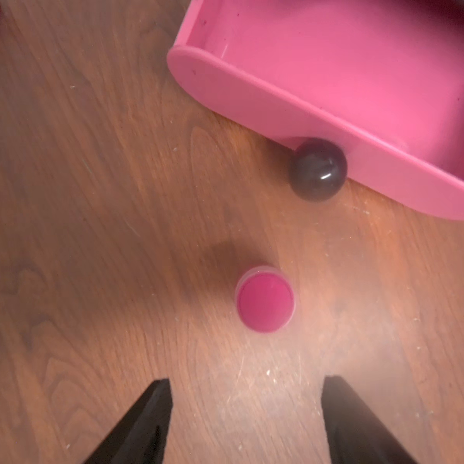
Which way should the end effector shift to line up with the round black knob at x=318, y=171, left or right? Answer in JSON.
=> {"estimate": "right"}
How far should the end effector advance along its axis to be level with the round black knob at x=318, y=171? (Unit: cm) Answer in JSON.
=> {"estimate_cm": 7.1}
